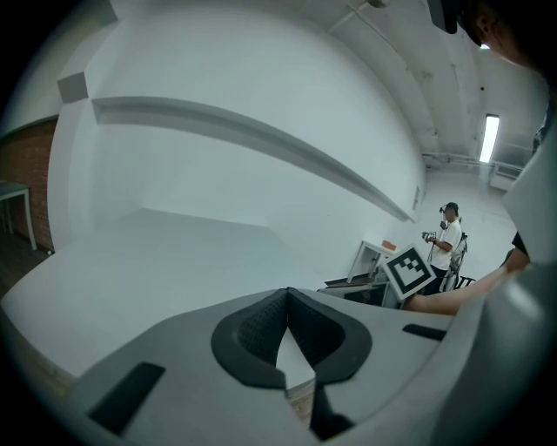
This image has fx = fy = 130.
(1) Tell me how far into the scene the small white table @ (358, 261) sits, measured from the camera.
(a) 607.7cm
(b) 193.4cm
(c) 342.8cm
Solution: (b)
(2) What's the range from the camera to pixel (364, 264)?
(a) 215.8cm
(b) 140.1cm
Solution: (a)
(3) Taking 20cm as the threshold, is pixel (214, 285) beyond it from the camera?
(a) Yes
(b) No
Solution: (a)
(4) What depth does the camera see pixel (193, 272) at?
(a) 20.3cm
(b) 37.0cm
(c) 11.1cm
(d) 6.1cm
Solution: (b)
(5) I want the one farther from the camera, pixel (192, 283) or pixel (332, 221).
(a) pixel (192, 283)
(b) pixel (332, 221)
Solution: (b)
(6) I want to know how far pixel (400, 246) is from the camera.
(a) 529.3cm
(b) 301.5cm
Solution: (b)
